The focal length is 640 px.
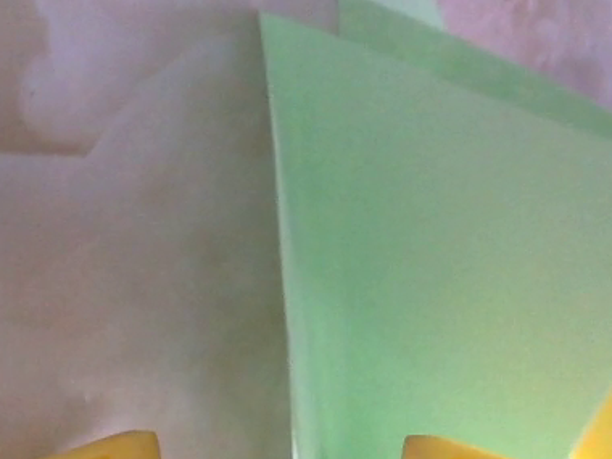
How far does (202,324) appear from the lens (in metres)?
0.114

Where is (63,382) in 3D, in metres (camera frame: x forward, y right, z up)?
(0.095, -0.037, -0.024)

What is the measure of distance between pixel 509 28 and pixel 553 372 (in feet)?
0.305

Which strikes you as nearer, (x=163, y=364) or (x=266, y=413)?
(x=163, y=364)

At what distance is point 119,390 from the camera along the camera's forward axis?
10.3 cm

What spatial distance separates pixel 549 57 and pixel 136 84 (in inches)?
5.62

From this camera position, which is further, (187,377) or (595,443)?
(595,443)

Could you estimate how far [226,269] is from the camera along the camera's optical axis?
0.115 meters

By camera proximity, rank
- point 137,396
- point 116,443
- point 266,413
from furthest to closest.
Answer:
1. point 266,413
2. point 137,396
3. point 116,443

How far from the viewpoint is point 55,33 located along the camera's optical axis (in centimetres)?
8.6

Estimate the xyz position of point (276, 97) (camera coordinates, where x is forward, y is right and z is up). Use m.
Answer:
(0.118, -0.006, 0.024)

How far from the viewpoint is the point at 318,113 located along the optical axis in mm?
123

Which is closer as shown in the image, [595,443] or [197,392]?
[197,392]

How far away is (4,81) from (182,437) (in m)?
0.068

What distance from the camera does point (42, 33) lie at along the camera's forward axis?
0.085m

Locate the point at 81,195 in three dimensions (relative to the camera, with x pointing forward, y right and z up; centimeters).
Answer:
(9.3, -3.4, 0.5)

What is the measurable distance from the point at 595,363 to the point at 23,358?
0.113 metres

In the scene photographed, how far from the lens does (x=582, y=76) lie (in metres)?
0.213

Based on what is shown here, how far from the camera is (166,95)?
101 mm

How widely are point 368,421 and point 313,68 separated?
7.7 cm

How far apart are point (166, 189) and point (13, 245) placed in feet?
0.086

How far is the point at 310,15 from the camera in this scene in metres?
0.120

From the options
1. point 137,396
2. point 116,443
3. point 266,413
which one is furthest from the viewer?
point 266,413
